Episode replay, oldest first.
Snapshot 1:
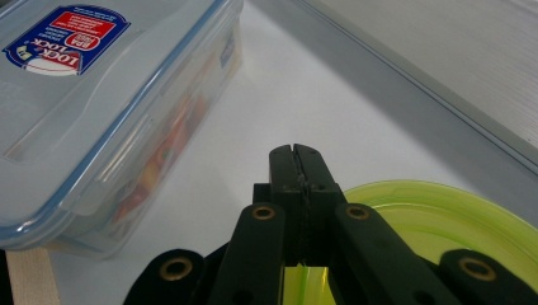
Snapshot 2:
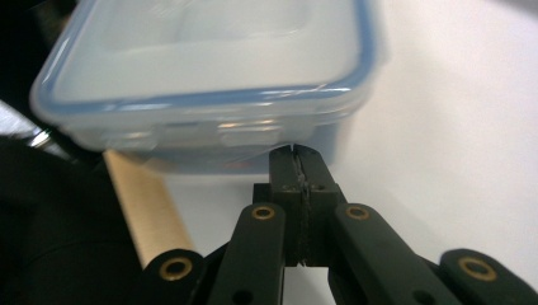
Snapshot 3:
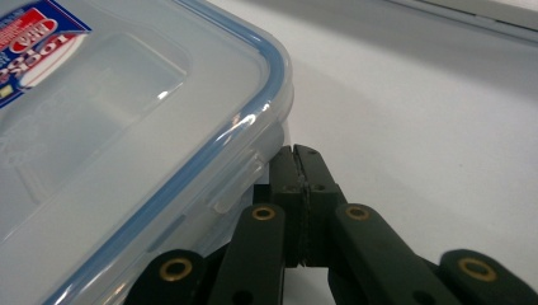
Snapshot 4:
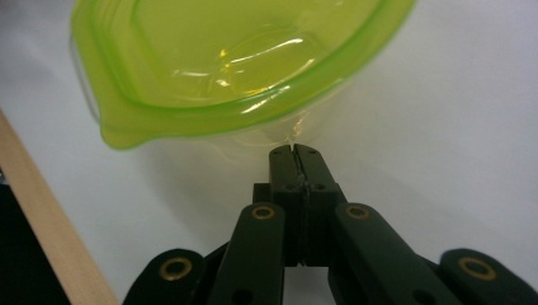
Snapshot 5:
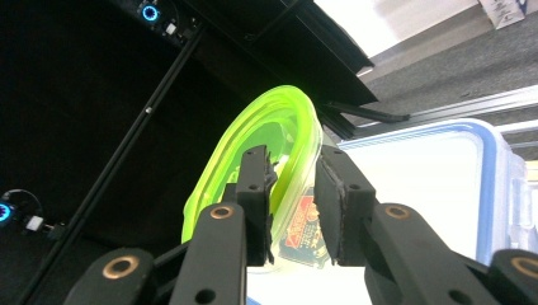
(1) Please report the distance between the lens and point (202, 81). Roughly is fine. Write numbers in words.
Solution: one thousand two hundred forty-one millimetres
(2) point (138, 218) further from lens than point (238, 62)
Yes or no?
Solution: no
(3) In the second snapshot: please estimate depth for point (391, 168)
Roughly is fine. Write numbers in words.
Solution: one hundred thirty-five millimetres
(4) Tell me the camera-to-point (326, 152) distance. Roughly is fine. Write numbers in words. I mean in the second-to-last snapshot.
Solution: one hundred sixteen millimetres
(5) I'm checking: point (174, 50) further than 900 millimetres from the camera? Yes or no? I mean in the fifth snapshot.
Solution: yes
